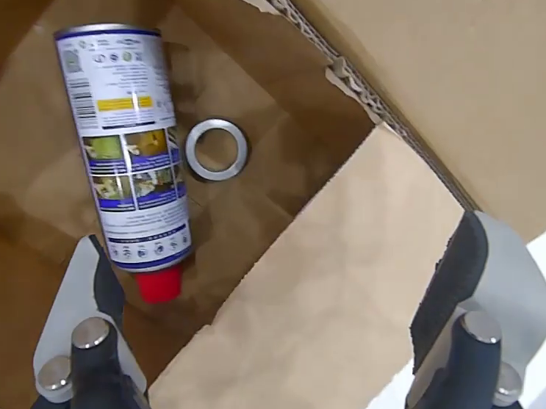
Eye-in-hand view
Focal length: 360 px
| the spray can aperture needed | 6.2 cm. |
| the spray can distance from viewpoint | 22.8 cm. |
| the spray can real-world length | 20.0 cm. |
